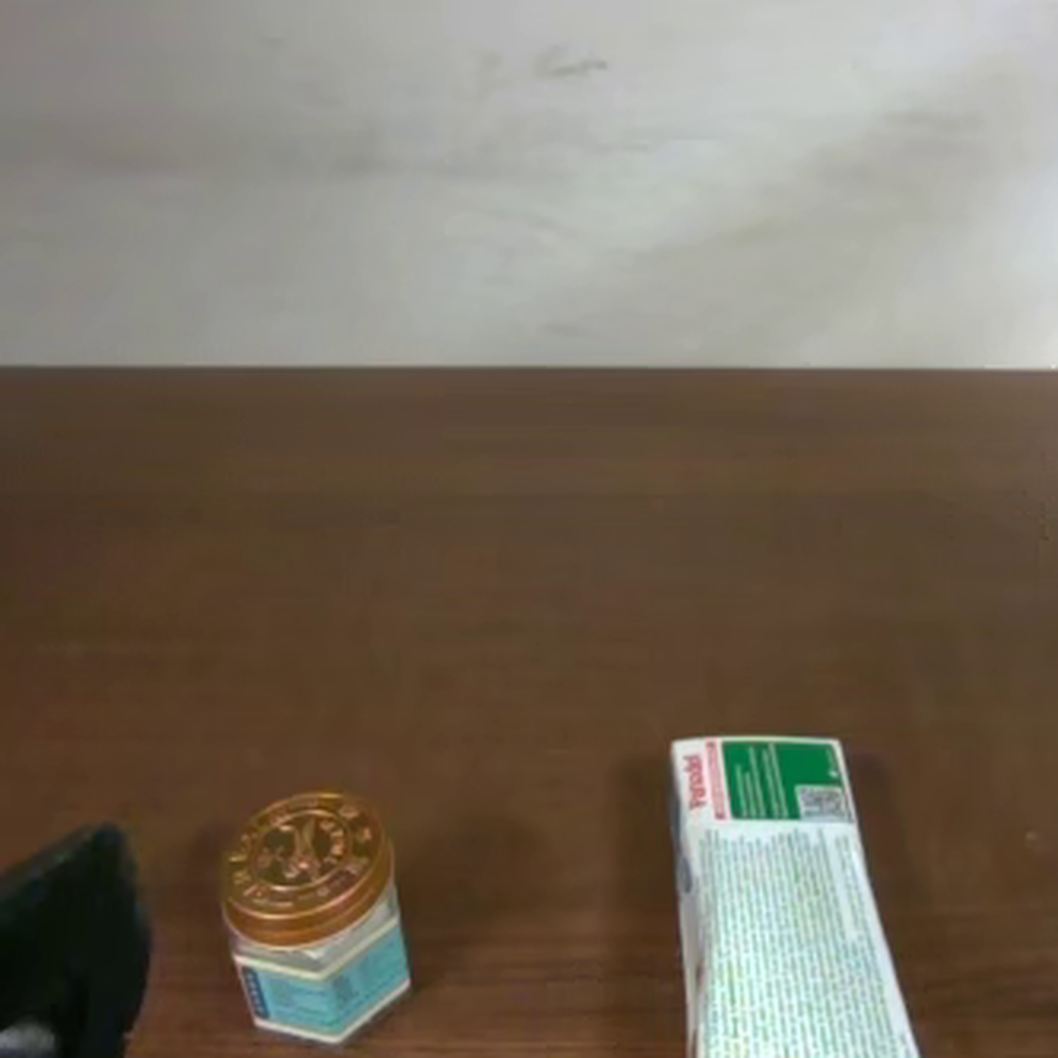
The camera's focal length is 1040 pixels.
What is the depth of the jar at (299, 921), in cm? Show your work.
Real span ≈ 3.8 cm
Edges: (229, 931), (396, 909)
Apparent span = sqrt((396 - 229)^2 + (931 - 909)^2) = 168 px
Distance from the camera = focal length * real span / apparent span = 1040 * 3.8 / 168 = 23.5 cm
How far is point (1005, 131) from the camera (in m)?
0.563
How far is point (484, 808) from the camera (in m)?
0.327
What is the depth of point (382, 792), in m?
0.332
